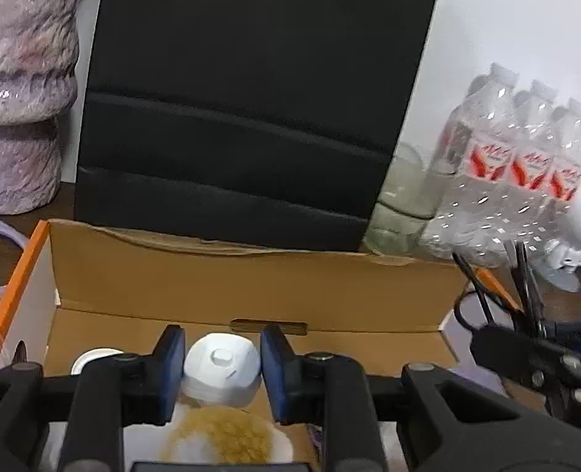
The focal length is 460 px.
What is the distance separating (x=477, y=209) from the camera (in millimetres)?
496

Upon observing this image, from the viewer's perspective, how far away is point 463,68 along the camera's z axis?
46.4 centimetres

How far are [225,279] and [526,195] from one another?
0.375 m

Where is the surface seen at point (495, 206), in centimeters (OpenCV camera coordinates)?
(23.9, -3.2, 49.8)

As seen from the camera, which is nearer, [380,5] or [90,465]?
[90,465]

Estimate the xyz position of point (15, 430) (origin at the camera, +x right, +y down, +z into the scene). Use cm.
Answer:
(-4.7, 3.5, 6.6)

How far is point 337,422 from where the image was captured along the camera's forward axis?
7.7 centimetres

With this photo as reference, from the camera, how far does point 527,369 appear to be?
16.2cm

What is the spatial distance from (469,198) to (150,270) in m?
0.354

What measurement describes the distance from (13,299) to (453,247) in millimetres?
472

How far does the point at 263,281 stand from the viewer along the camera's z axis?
31.6cm

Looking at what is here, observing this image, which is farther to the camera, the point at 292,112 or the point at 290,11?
the point at 292,112

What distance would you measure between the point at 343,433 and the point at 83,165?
0.339m

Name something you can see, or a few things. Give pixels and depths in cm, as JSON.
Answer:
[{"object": "black paper bag", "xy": [264, 67], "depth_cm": 33.8}, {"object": "open cardboard box", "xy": [246, 284], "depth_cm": 31.4}]

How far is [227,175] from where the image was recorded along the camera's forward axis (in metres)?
0.375

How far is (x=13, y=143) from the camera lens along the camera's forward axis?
341 millimetres

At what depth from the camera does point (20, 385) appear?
0.260ft

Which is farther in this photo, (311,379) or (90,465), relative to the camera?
(311,379)
